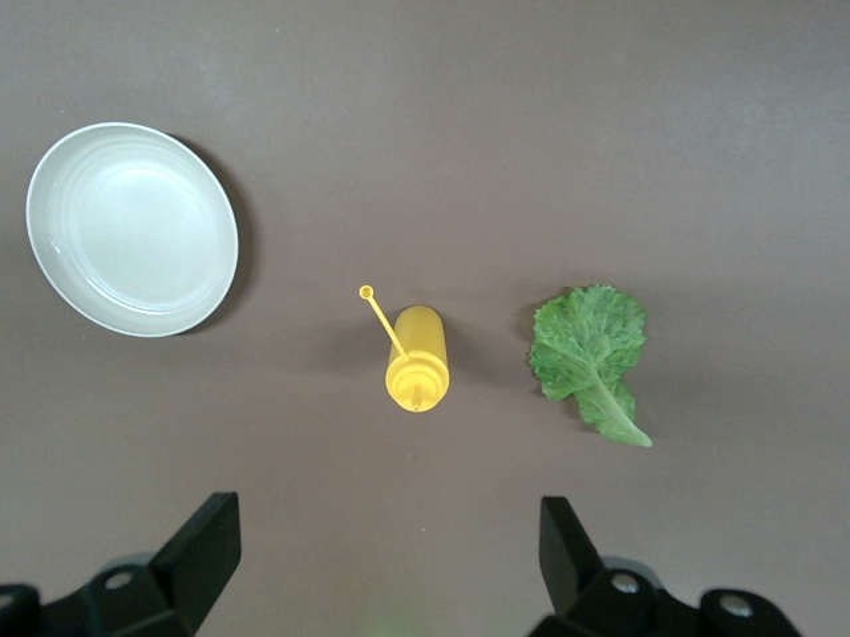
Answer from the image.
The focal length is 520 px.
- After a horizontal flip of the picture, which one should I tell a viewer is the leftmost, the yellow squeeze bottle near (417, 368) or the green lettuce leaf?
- the green lettuce leaf
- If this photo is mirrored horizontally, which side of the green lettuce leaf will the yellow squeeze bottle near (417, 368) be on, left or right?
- right
